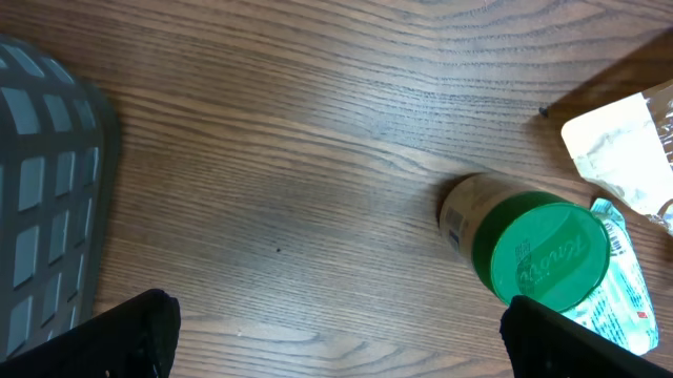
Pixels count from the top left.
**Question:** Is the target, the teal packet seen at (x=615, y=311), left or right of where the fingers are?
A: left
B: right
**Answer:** B: right

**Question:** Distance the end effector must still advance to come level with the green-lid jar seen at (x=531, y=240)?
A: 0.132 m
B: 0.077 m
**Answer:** B: 0.077 m

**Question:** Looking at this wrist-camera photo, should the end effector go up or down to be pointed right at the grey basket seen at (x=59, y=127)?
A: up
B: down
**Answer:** A: up

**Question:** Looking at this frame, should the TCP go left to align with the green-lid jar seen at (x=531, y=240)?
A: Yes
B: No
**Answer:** B: No

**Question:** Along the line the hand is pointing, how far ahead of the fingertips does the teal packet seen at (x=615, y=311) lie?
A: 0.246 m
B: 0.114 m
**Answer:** B: 0.114 m

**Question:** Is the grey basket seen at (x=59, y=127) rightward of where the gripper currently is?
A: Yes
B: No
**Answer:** B: No

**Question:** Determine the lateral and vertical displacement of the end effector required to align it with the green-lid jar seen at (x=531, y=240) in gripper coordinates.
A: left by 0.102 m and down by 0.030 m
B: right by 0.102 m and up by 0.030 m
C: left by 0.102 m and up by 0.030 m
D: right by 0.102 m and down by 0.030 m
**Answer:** D: right by 0.102 m and down by 0.030 m

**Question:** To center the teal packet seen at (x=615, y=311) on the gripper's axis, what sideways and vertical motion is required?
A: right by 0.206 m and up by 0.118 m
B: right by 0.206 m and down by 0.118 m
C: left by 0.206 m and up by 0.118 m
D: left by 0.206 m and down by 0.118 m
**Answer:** B: right by 0.206 m and down by 0.118 m

